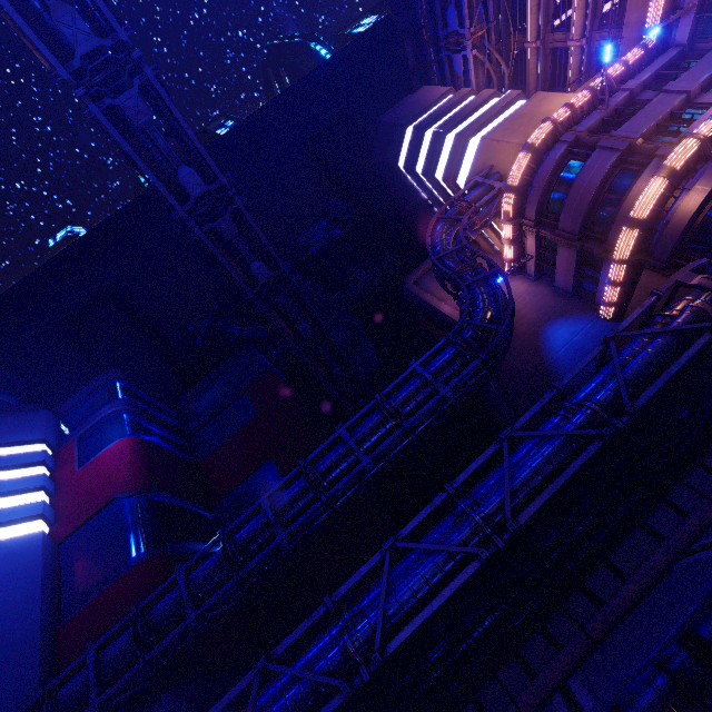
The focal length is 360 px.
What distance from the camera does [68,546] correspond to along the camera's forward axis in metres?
23.2

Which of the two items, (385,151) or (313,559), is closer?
(313,559)

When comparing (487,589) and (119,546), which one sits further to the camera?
(119,546)

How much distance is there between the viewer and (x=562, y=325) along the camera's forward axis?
2453 cm

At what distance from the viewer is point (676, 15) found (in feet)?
67.9

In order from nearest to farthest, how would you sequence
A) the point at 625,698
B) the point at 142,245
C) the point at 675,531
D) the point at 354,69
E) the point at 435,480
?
the point at 625,698 → the point at 675,531 → the point at 435,480 → the point at 142,245 → the point at 354,69

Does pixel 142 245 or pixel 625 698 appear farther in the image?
pixel 142 245

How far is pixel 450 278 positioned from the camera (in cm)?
2120

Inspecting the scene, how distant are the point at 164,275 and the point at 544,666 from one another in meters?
66.8

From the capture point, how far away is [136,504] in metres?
23.5

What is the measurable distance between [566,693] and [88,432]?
1350 inches

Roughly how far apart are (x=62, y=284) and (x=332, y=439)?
58.9 meters

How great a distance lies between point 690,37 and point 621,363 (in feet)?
81.1

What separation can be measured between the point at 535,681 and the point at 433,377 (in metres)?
11.5

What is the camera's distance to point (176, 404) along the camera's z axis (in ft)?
129

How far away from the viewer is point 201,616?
638 inches

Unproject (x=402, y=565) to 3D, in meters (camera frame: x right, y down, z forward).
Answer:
(1.50, 6.80, 11.55)

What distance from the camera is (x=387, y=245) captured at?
206 ft

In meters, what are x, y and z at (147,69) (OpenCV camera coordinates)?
(-7.00, -9.61, 11.95)

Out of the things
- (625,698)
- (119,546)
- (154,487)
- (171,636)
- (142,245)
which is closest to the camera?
(625,698)

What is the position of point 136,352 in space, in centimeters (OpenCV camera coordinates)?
(-3464, -61, 5612)

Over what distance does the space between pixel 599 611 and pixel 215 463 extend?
30.1m

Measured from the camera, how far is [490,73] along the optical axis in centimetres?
3819
